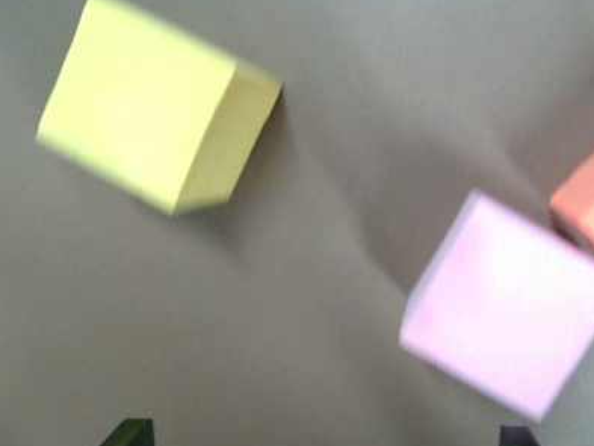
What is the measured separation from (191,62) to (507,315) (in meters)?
0.147

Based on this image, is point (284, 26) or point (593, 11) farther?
point (284, 26)

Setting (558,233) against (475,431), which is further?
(475,431)

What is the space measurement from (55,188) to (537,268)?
0.238 metres

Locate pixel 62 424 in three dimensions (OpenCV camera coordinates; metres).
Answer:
(-0.126, 0.109, 0.330)

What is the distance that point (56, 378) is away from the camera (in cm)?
32.7

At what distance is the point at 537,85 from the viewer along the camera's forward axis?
248 mm

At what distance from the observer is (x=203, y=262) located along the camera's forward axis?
0.297 meters

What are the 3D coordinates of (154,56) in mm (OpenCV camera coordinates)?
(-52, -61, 225)

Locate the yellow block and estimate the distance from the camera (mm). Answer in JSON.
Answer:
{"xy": [156, 108], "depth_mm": 227}

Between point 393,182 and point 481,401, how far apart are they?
0.113m

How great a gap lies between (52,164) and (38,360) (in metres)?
0.106

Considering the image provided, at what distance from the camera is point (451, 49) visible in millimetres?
255

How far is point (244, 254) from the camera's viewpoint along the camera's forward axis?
292 mm

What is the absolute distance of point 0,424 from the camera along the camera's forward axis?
340 mm

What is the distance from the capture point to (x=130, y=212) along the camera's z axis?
30.3 cm

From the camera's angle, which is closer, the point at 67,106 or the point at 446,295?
the point at 446,295

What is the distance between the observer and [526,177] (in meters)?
0.254
